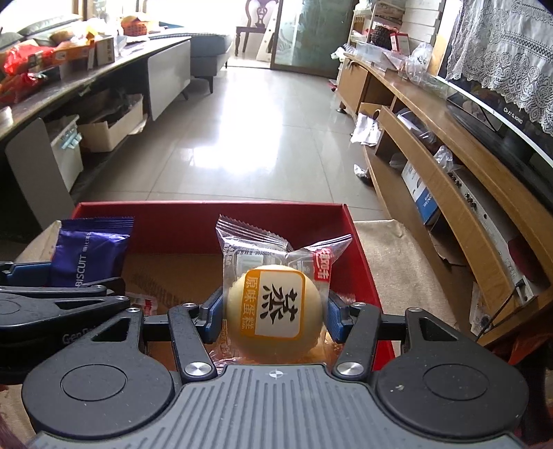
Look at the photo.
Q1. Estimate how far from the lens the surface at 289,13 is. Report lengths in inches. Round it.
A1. 66

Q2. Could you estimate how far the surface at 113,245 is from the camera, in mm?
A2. 154

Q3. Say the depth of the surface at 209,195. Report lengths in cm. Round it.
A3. 73

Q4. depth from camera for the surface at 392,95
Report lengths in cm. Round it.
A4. 94

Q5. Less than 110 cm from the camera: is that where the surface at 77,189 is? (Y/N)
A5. Y

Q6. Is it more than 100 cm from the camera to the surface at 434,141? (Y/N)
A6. N

